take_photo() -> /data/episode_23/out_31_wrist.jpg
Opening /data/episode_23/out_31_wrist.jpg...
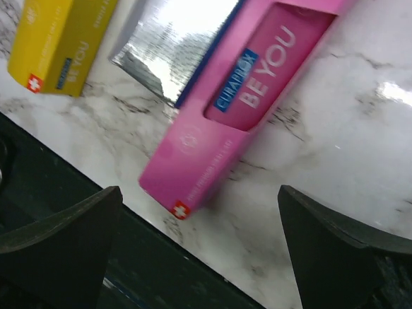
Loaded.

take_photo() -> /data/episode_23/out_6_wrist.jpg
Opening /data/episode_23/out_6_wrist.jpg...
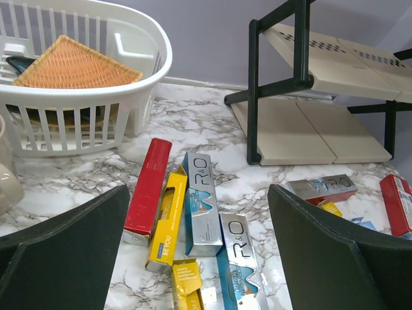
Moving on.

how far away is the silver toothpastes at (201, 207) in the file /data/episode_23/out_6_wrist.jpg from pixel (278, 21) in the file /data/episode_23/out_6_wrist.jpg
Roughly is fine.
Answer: About 0.40 m, straight-line.
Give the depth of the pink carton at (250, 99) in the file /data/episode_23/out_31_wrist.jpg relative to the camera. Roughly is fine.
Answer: It's roughly 0.14 m from the lens.
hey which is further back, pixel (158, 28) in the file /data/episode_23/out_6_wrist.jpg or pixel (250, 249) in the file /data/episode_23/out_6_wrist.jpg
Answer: Pixel (158, 28) in the file /data/episode_23/out_6_wrist.jpg is the farther one.
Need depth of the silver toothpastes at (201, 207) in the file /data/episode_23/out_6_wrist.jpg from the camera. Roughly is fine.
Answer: The silver toothpastes at (201, 207) in the file /data/episode_23/out_6_wrist.jpg sits about 0.42 m away.
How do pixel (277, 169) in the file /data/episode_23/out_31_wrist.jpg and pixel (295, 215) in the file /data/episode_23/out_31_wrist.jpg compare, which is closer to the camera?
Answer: I'd say pixel (295, 215) in the file /data/episode_23/out_31_wrist.jpg.
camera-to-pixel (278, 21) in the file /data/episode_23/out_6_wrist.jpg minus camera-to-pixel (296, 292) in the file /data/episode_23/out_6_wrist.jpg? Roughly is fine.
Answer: About 0.40 m further away.
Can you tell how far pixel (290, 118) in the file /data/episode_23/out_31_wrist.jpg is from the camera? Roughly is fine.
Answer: Estimated at 0.16 m.
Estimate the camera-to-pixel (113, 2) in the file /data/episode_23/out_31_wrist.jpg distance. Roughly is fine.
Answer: 0.18 m.
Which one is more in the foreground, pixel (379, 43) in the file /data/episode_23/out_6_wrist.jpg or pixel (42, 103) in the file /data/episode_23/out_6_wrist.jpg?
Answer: Going with pixel (42, 103) in the file /data/episode_23/out_6_wrist.jpg.
